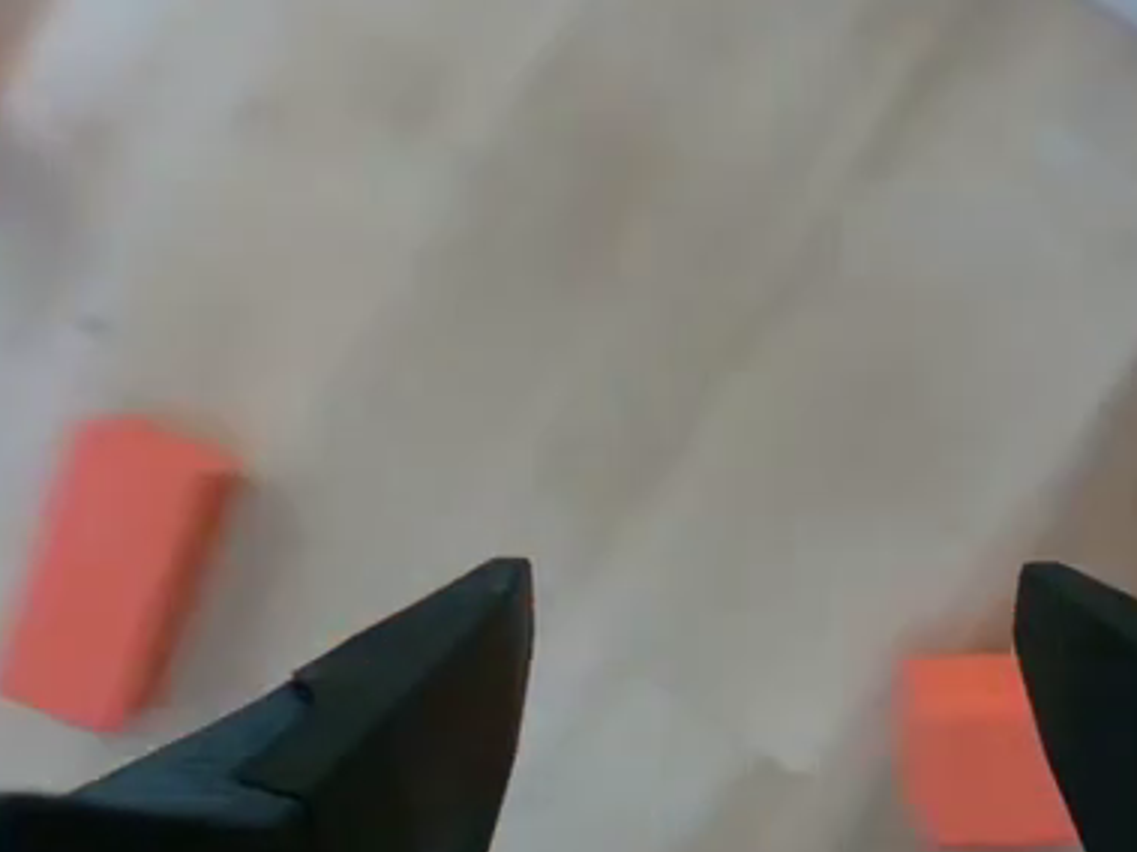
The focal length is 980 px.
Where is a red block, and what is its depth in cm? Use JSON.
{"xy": [976, 775], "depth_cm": 18.7}
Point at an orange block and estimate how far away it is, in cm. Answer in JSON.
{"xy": [142, 490], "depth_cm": 19.4}
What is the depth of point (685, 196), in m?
0.202
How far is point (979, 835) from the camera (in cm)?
18.8
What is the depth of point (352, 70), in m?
0.199
